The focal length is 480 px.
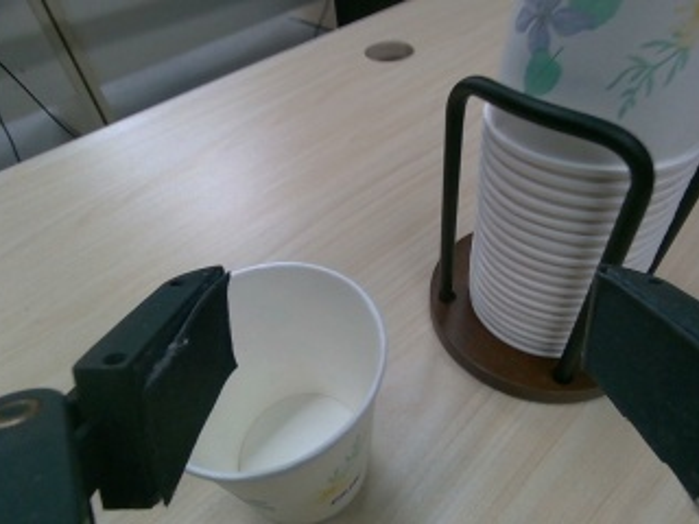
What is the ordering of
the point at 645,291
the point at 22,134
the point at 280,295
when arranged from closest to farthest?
the point at 645,291 → the point at 280,295 → the point at 22,134

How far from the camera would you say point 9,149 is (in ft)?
4.298

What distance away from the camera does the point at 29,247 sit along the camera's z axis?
30.2 cm

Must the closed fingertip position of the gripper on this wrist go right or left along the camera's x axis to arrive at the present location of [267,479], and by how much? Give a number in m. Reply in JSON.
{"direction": "left", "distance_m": 0.035}

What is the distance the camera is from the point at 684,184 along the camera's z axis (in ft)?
0.491

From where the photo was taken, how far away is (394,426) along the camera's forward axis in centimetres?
20.3

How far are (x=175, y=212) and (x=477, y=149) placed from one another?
0.214m

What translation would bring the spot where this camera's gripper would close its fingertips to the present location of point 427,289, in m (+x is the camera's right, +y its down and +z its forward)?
(0.029, 0.007, 0.141)

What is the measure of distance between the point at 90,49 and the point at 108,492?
157.7cm

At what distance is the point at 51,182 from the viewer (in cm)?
35.2

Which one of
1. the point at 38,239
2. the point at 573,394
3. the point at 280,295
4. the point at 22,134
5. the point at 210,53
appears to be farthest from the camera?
the point at 210,53

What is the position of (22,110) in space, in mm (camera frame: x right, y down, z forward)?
(-874, -407, 1287)

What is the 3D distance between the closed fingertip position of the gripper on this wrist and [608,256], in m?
0.075

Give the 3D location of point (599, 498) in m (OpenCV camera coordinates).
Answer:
(0.095, 0.090, 0.176)

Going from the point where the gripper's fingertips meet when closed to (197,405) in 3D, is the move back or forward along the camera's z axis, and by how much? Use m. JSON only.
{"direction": "back", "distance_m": 0.031}

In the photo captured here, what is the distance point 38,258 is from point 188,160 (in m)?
0.121

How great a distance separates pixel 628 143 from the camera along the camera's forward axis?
11.9 cm

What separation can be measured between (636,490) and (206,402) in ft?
0.573

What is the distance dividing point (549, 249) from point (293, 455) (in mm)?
130

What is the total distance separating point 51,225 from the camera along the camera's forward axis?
1.040 feet

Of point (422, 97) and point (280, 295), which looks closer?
point (280, 295)

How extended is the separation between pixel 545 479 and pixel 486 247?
94mm

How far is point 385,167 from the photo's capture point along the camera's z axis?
33.6 cm

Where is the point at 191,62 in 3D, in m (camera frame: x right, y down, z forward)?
(-0.513, -0.650, 1.549)

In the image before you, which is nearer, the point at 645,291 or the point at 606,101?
the point at 645,291

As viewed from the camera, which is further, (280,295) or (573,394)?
(573,394)

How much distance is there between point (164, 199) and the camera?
32.7 centimetres
